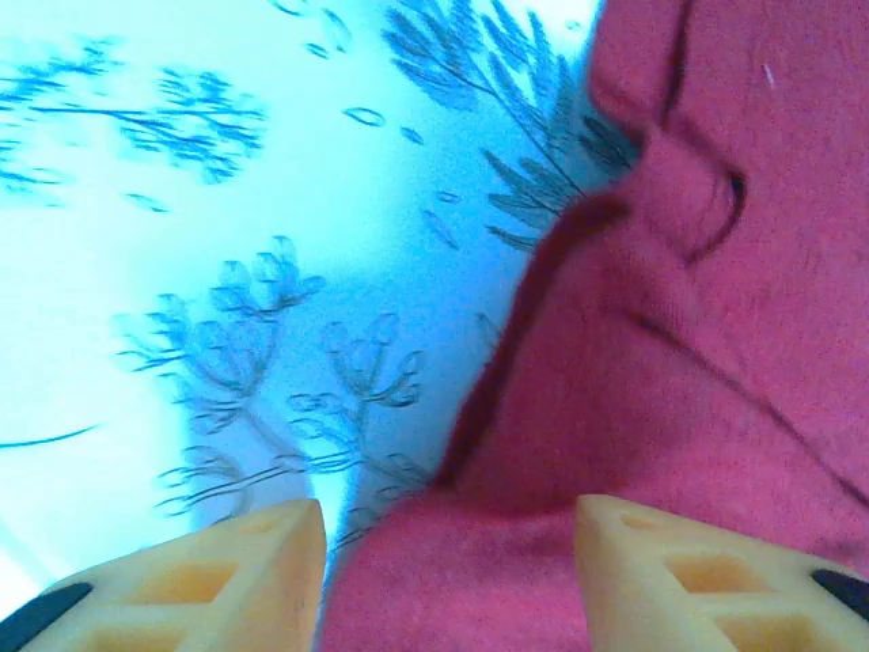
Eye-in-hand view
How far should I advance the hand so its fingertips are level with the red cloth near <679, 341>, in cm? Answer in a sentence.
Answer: Depth-wise, along the approach, the red cloth near <679, 341> lies in front of the fingers by 3.0 cm.
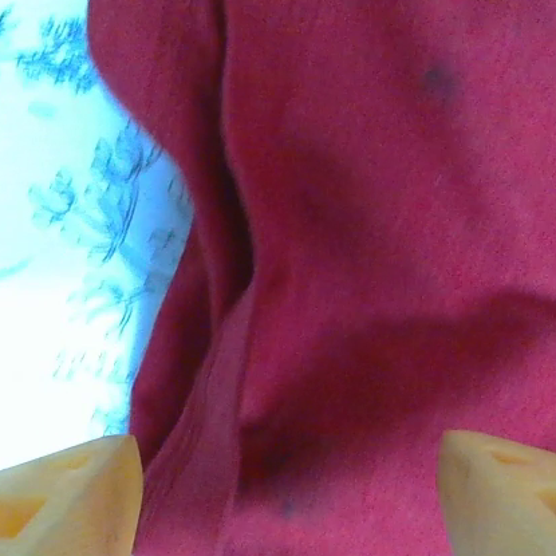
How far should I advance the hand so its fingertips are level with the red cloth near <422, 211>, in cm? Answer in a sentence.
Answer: Depth-wise, along the approach, the red cloth near <422, 211> lies in front of the fingers by 6.7 cm.
